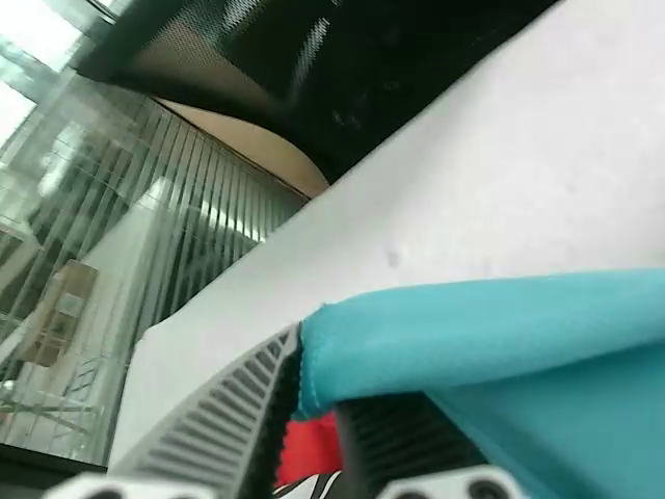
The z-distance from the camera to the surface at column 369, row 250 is 38.7 centimetres.
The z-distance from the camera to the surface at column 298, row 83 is 60.3 centimetres.
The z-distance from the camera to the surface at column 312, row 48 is 56.4 centimetres.
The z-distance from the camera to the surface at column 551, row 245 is 27.4 centimetres.
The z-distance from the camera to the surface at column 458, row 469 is 8.2 centimetres.
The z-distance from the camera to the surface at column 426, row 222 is 35.7 centimetres.
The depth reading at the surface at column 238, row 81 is 58.2 centimetres.
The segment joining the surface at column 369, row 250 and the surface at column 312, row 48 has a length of 30.5 centimetres.
